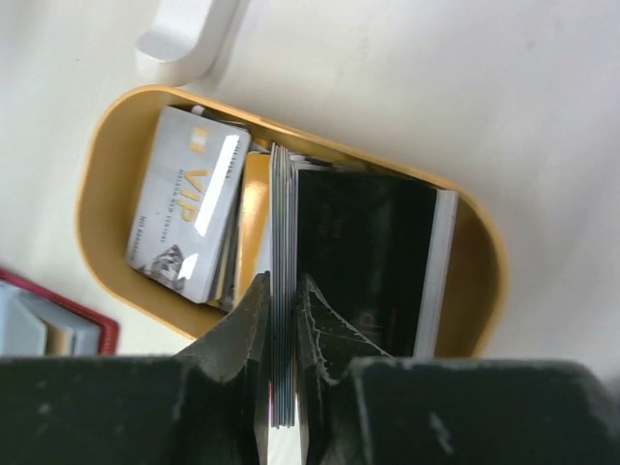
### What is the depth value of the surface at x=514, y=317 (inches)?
7.3 in

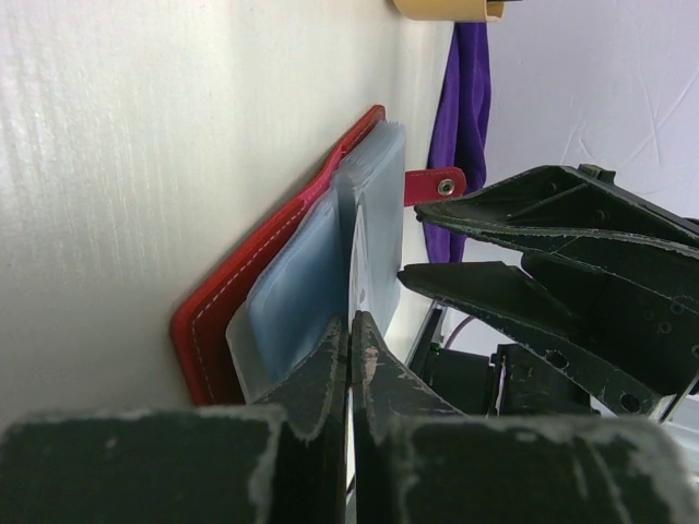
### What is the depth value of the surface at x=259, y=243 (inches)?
5.0 in

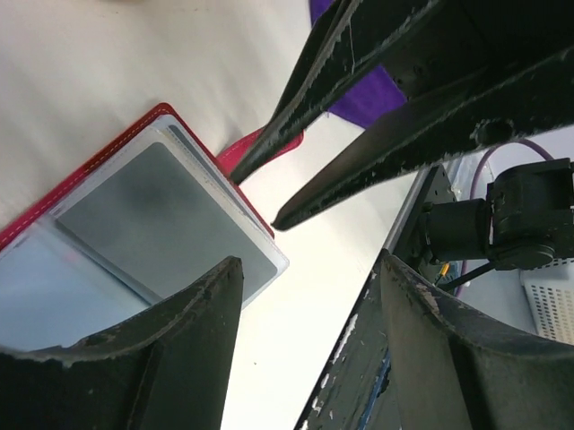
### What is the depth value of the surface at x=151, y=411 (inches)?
2.6 in

